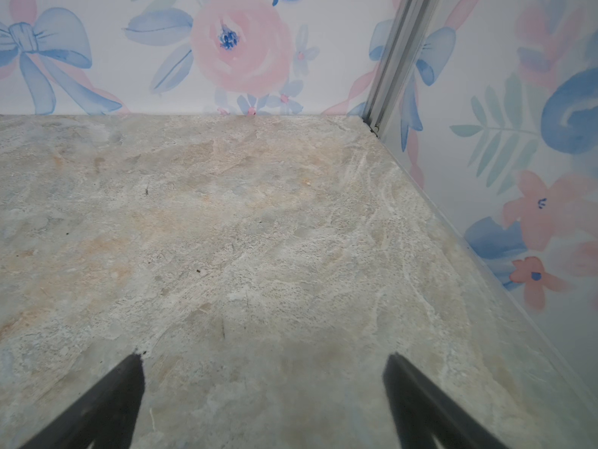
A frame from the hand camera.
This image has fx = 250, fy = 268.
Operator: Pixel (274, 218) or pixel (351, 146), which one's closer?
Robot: pixel (274, 218)
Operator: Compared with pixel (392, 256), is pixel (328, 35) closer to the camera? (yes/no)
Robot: no
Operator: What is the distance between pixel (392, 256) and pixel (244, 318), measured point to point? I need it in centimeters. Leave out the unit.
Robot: 14.4
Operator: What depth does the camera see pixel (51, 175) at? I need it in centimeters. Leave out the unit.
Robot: 24.0
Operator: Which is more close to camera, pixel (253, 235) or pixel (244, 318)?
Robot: pixel (244, 318)
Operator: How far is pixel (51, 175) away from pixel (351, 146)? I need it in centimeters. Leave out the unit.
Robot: 36.0
